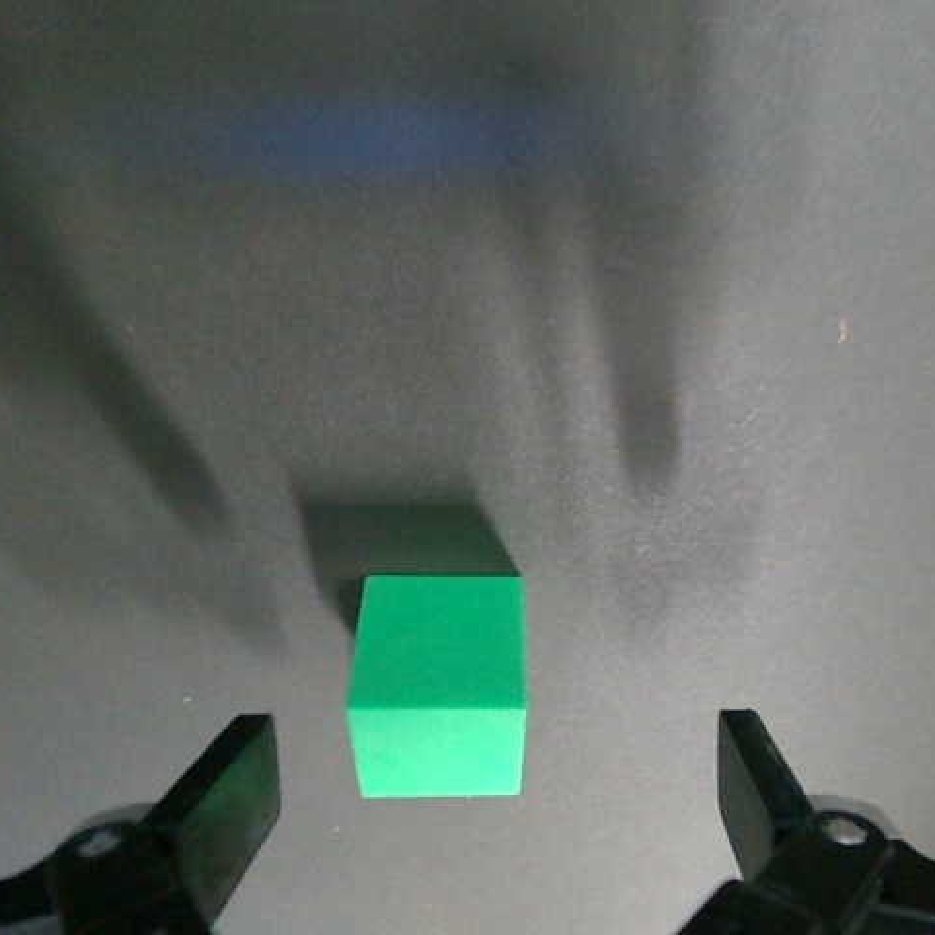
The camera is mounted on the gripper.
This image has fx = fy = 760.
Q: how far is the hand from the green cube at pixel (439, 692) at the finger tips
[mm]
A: 28 millimetres.
